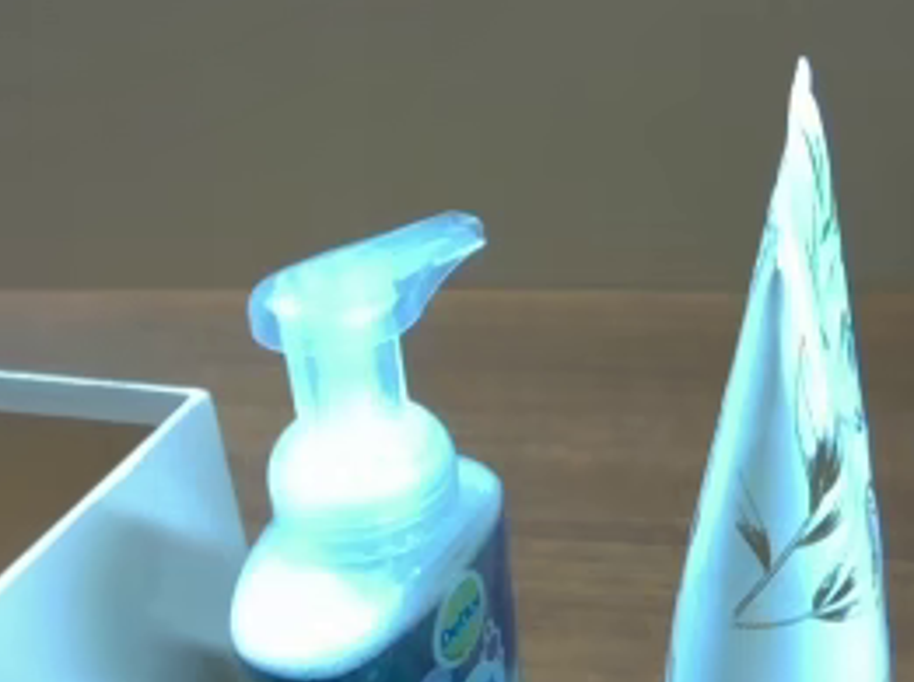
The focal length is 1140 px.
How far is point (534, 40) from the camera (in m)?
0.57
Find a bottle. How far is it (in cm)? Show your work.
Pixel: (372, 624)
Edges: (236, 594), (504, 570)
Size in pixels = sqrt((504 - 236)^2 + (594 - 570)^2) = 269 px
Real size ≈ 6.2 cm
Depth = focal length * real size / size in pixels = 1140 * 6.2 / 269 = 26.3 cm
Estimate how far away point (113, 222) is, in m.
0.65
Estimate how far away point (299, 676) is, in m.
0.24
